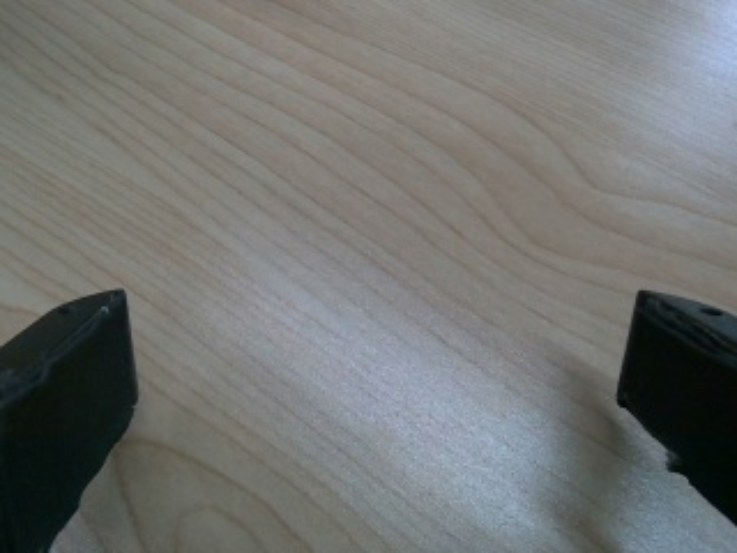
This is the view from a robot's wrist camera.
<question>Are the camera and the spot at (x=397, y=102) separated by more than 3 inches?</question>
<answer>Yep</answer>
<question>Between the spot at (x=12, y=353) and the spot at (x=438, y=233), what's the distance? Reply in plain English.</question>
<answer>The estimated distance from the spot at (x=438, y=233) to the spot at (x=12, y=353) is 9.3 centimetres.</answer>
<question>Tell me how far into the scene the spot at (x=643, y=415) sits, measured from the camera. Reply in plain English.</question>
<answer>The spot at (x=643, y=415) has a depth from the camera of 9.0 centimetres.</answer>
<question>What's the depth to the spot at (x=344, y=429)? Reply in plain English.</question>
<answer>From the viewpoint of this photo, the spot at (x=344, y=429) is 10.3 centimetres away.</answer>
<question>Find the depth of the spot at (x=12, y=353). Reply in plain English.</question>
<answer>In camera coordinates, the spot at (x=12, y=353) has a depth of 6.1 centimetres.</answer>
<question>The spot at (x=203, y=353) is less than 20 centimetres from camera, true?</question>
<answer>Yep</answer>
